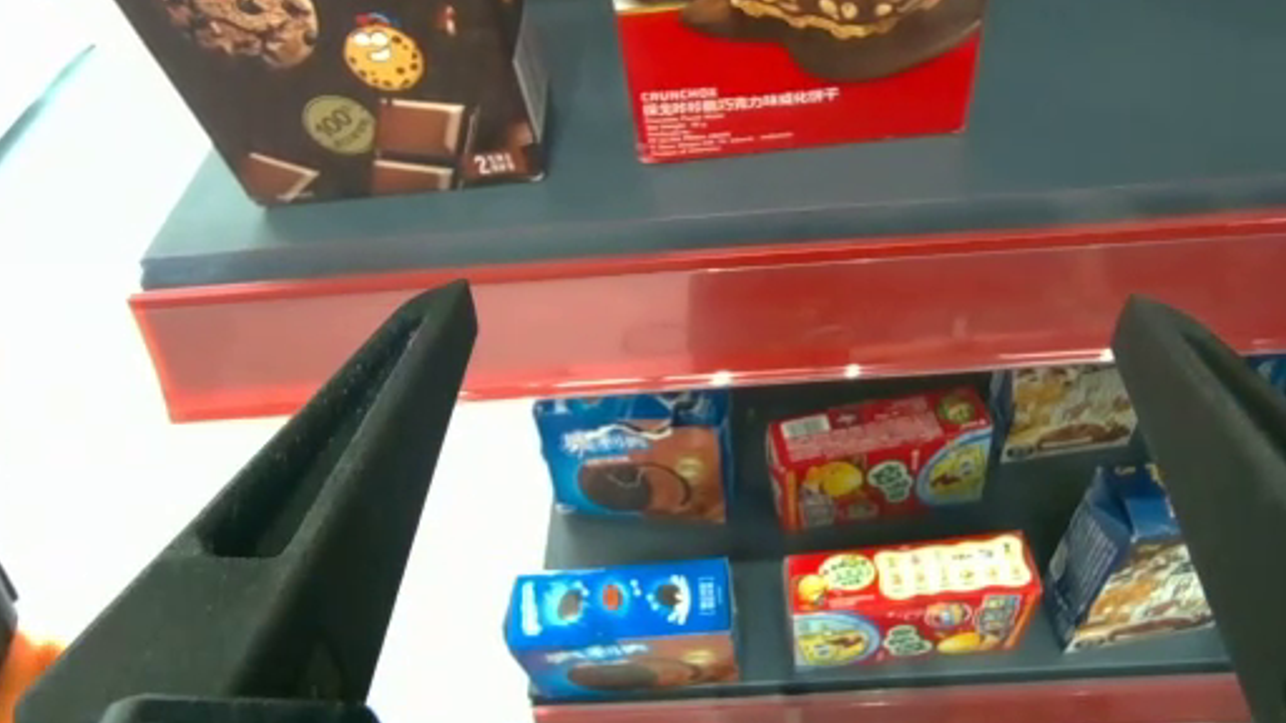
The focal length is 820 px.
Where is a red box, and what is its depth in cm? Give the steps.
Pixel: (892, 603)
Edge pixels: (791, 614), (1041, 587)
Size in the image = √((1041 - 791)² + (614 - 587)²) = 251 px
Physical size ≈ 15.5 cm
Depth = focal length × physical size / size in the image = 820 × 15.5 / 251 = 50.6 cm
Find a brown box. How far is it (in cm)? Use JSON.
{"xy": [322, 13], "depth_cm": 24.6}
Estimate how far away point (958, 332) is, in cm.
25.5
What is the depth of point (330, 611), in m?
0.082
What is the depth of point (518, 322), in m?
0.257
